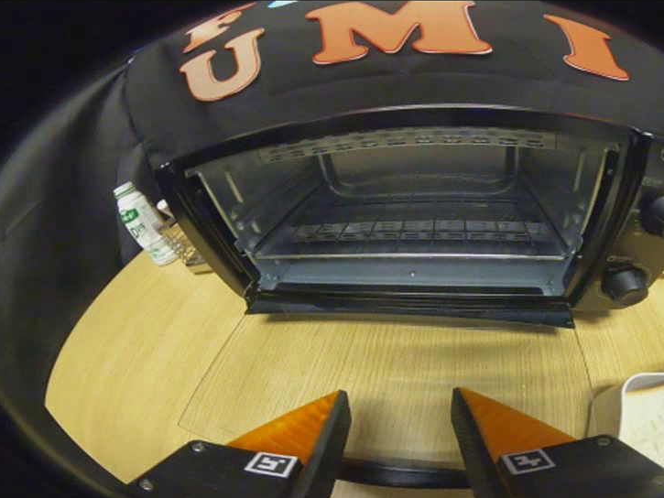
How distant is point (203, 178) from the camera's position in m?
0.231

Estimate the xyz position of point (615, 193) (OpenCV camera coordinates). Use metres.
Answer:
(0.145, -0.044, 0.104)

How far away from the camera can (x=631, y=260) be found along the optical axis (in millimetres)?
118

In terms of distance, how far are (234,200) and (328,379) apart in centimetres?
20.0

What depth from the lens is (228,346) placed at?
0.302 metres

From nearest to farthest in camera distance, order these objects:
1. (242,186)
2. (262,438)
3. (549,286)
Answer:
(262,438) < (549,286) < (242,186)

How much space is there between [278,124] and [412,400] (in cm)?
23.4

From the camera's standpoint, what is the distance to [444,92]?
5.47 inches

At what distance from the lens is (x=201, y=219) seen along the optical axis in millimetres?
248

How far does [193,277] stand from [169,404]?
0.265 metres

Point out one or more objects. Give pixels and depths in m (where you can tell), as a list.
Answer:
- black toaster oven [636,254]: 0.113 m
- wire rack [411,231]
- green label [132,215]
- white plate [636,384]: 0.098 m

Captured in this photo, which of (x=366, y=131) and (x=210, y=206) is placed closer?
(x=366, y=131)

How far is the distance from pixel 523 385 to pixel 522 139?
193 millimetres

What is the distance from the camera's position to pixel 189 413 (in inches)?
9.18

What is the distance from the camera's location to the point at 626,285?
12.3 cm

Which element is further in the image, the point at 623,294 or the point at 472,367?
the point at 472,367

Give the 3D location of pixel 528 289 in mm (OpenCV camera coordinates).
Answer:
(153, 33, 197)

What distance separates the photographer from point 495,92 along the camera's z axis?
12.7 centimetres
